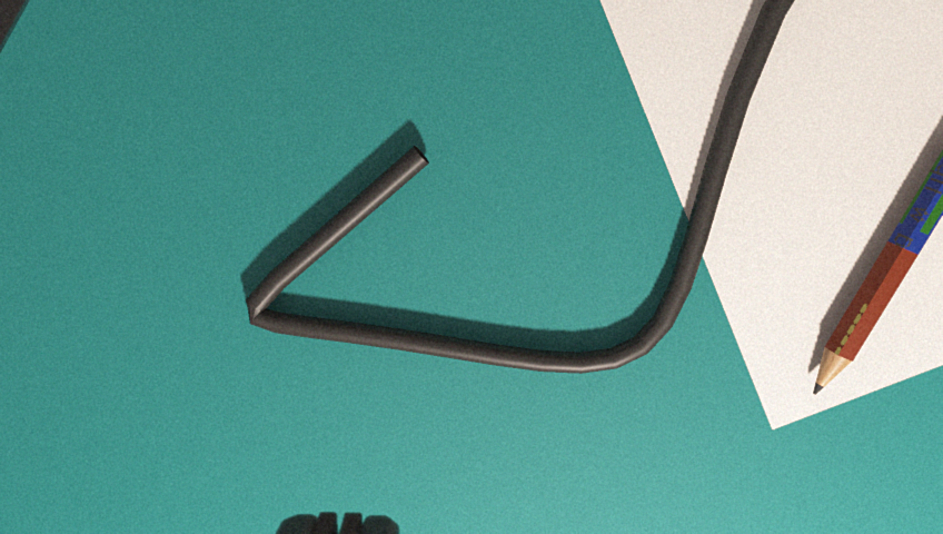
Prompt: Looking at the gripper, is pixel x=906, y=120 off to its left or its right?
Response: Right

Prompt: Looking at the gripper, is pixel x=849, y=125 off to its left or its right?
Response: Right

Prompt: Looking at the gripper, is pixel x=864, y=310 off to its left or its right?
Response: Right

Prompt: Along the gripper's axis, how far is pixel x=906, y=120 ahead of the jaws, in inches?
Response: 4.1in

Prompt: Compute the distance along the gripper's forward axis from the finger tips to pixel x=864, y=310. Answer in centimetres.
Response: 9.4cm

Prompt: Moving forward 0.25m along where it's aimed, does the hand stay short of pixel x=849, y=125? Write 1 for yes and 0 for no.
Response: 0

